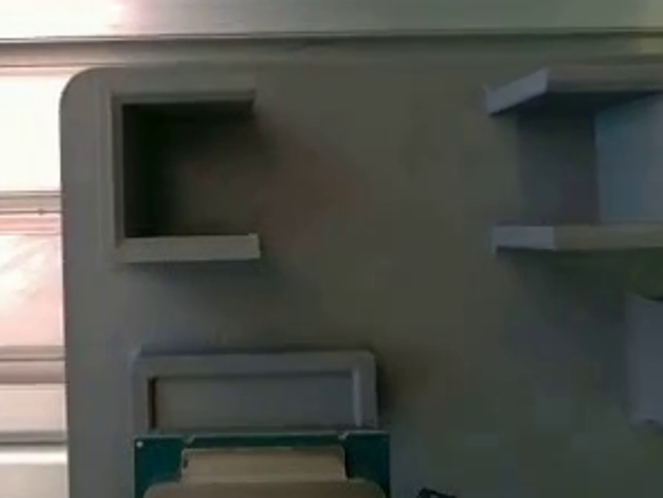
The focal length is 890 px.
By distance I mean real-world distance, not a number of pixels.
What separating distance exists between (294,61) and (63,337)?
0.306 ft

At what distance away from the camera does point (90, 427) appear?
21.9 cm

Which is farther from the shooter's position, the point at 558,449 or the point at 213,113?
the point at 558,449

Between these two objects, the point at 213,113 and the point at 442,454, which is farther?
the point at 442,454

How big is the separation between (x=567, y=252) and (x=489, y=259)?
20mm

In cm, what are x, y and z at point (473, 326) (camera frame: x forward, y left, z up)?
(23.1, -3.5, -1.9)

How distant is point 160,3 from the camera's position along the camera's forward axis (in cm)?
22.5

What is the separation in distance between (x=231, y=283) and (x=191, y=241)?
4.2cm

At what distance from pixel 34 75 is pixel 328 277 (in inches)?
3.63

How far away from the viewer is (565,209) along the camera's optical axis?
9.17 inches

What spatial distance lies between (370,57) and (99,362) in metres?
0.105

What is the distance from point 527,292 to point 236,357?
0.249 feet

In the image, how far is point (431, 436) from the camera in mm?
231

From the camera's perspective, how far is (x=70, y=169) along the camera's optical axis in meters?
0.218

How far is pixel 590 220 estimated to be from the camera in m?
0.234

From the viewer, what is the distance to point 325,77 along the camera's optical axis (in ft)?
0.736

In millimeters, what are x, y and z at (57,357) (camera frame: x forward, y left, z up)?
(226, 71, -28)

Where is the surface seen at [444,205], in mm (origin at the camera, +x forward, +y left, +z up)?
(229, -28, 11)

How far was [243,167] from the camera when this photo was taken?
0.730ft

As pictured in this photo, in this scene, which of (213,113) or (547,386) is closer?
(213,113)

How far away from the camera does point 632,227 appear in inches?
7.69
